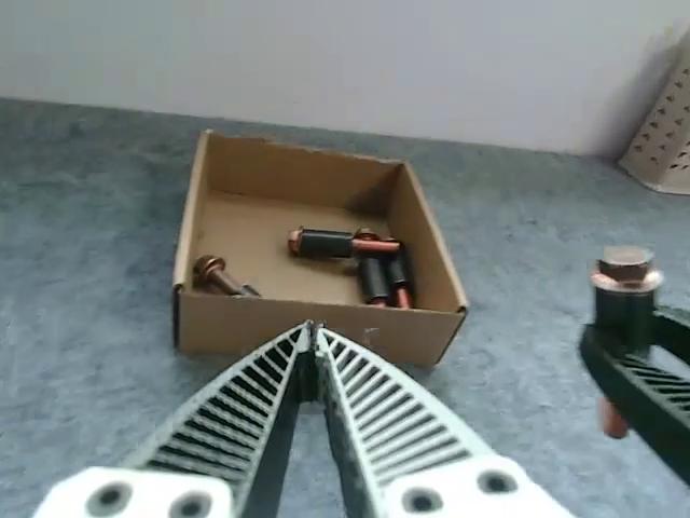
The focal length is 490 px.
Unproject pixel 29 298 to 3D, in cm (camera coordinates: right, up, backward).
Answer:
(-17.0, -2.1, -26.3)

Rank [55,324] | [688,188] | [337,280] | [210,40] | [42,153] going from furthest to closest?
[688,188] > [210,40] > [42,153] > [337,280] > [55,324]

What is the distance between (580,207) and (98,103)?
0.460 meters

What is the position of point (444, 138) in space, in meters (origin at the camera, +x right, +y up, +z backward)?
(0.109, 0.131, -0.531)

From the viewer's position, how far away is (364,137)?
49.7 cm

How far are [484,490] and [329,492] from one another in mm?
164

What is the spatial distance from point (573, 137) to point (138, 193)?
1.570 ft

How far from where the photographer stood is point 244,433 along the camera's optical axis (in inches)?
3.58

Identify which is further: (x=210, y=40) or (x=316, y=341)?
(x=210, y=40)

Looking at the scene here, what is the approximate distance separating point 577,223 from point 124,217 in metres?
0.392

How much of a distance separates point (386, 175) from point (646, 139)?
362mm

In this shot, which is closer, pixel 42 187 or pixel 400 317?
pixel 400 317

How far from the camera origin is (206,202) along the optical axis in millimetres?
352

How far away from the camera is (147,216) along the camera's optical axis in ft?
1.098

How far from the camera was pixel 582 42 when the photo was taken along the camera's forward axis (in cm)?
48.3

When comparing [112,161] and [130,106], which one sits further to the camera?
[130,106]

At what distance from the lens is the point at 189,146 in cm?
41.1

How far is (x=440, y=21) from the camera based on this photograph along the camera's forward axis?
17.23 inches

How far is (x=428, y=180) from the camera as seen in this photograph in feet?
1.509

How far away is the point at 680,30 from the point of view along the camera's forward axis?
1.625 ft

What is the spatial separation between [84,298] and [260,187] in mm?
145

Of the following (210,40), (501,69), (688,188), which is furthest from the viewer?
(688,188)

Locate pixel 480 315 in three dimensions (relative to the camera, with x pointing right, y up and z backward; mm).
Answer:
(93, -39, -335)
